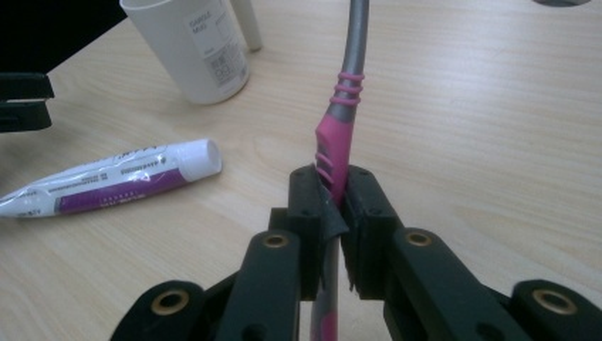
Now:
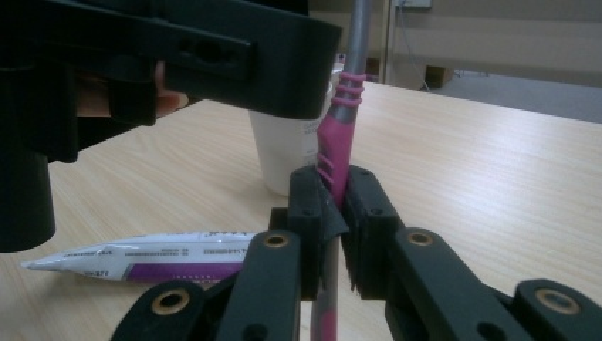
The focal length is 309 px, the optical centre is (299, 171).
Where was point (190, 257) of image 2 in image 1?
[111, 180]
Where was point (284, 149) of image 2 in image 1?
[181, 55]
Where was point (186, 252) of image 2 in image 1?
[105, 176]
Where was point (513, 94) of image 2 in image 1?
out of view
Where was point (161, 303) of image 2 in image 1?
on the gripper
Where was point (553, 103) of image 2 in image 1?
out of view
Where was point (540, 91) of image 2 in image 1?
out of view
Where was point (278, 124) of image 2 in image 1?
[162, 28]
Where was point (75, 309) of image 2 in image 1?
[25, 246]
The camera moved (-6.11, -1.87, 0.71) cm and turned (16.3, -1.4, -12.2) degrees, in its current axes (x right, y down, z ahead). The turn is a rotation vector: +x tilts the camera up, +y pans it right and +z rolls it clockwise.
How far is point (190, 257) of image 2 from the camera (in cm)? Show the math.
In image 1: (111, 180)
Lens distortion: small
With the camera's turn undone = (111, 180) rotated by (-16.3, 1.4, 12.2) degrees = (109, 229)
Parallax in x = 109 − 190 = -81 px
Pixels from centre = 109 − 299 = -190 px
Depth = (focal length × move right − pixels from centre × move ahead) ÷ parallax = (309 × (-6.11) − (-190) × 0.71) ÷ (-81) = (-1887.99 − (-134.9)) ÷ (-81) = -1753.09 ÷ (-81) = 21.6 cm
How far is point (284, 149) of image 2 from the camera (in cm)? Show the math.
In image 1: (181, 55)
Lens distortion: small
With the camera's turn undone = (181, 55) rotated by (-16.3, 1.4, 12.2) degrees = (214, 128)
Parallax in x = 214 − 284 = -70 px
Pixels from centre = 214 − 299 = -85 px
Depth = (focal length × move right − pixels from centre × move ahead) ÷ parallax = (309 × (-6.11) − (-85) × 0.71) ÷ (-70) = (-1887.99 − (-60.35)) ÷ (-70) = -1827.64 ÷ (-70) = 26.1 cm
